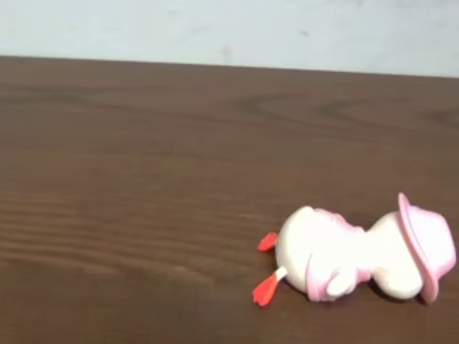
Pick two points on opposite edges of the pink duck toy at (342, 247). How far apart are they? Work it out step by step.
Real size ≈ 10.5 cm
Edges: (276, 247), (455, 249)
Size in the image = √((455 - 276)² + (249 - 247)²) = 179 px
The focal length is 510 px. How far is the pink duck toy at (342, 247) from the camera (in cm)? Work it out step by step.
Depth = focal length × real size / size in the image = 510 × 10.5 / 179 = 29.9 cm
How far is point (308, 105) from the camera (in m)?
0.524
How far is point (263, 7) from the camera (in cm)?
54.8
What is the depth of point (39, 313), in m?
0.306
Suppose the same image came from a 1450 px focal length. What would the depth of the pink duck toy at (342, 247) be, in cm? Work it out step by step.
Depth = focal length × real size / size in the image = 1450 × 10.5 / 179 = 85.1 cm
